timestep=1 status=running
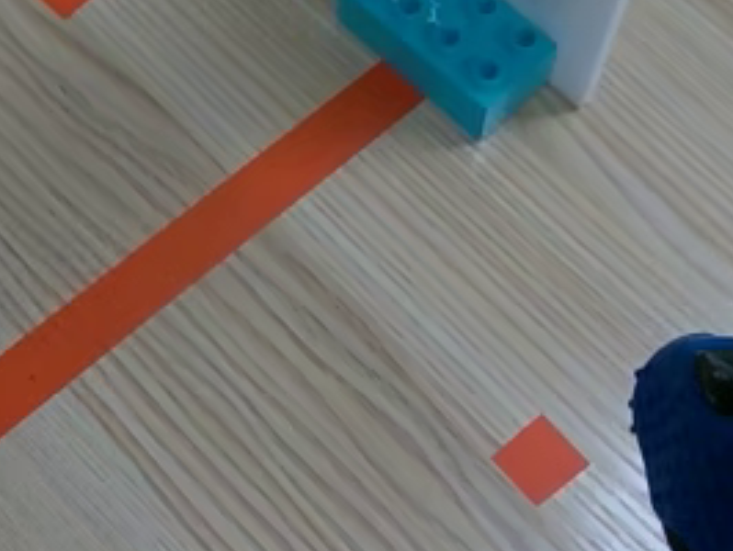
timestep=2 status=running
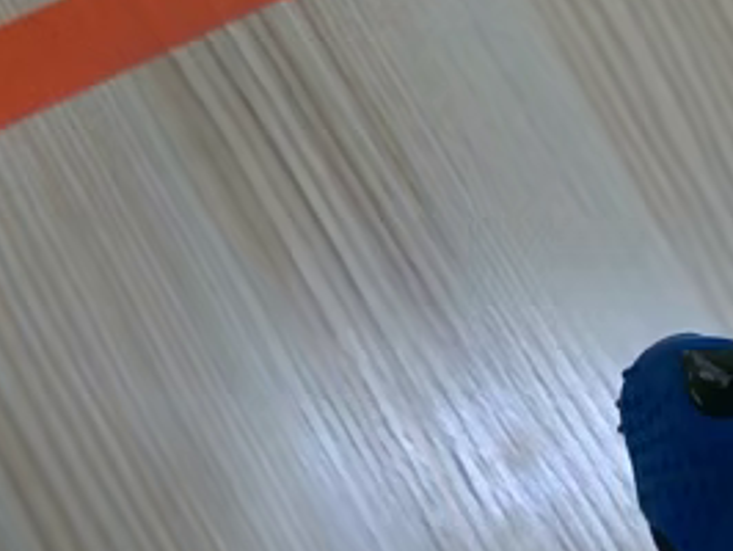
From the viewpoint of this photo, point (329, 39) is twenty-five centimetres away.
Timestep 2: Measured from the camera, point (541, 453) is twenty-four centimetres away.
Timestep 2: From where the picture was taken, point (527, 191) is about twenty-five centimetres away.
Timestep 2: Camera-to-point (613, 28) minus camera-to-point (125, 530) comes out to five centimetres.
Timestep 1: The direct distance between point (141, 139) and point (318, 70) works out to six centimetres.
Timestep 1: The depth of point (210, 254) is thirty-three centimetres.
